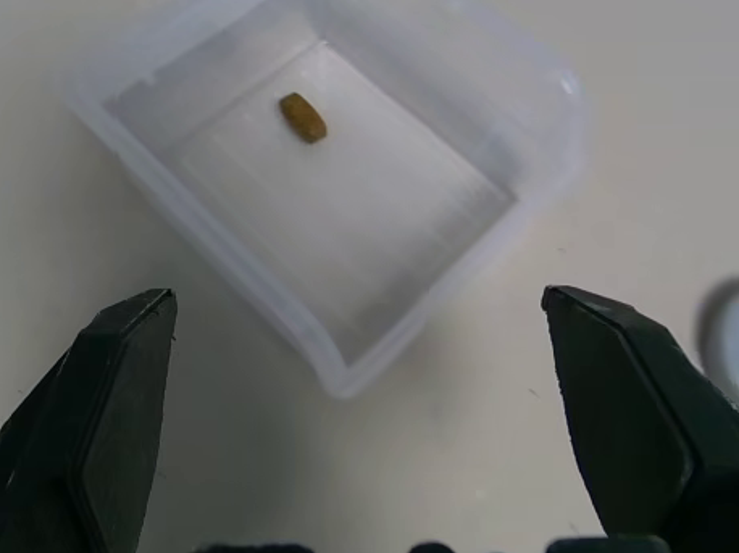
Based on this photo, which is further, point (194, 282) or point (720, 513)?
point (194, 282)

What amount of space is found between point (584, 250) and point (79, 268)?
0.504 ft

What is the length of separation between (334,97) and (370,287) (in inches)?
2.87

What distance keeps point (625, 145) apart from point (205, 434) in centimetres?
16.6

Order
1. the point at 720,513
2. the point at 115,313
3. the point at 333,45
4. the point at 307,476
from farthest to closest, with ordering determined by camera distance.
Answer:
the point at 333,45 > the point at 307,476 > the point at 115,313 > the point at 720,513

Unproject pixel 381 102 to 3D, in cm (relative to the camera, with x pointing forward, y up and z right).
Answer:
(22.2, 6.0, 0.4)

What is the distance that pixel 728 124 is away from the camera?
0.232 m

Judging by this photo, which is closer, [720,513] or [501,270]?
[720,513]

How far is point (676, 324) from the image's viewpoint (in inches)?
7.75

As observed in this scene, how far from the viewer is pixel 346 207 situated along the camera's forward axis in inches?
7.94

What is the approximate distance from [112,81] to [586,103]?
160mm

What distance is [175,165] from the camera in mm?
199

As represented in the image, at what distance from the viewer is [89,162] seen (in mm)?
197

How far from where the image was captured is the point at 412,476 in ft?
0.553

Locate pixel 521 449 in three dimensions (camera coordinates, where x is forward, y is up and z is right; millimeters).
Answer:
(175, -46, 40)

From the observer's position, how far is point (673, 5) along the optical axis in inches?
10.01

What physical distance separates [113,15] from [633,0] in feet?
0.645

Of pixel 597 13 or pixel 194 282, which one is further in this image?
pixel 597 13

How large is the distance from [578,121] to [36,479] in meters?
0.203

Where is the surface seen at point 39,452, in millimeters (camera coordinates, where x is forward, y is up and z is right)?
(78, -23, -42)

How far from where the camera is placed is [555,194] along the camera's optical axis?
8.34 inches

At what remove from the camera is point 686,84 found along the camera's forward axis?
0.238 metres

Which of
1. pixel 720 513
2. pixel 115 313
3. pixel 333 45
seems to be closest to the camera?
pixel 720 513
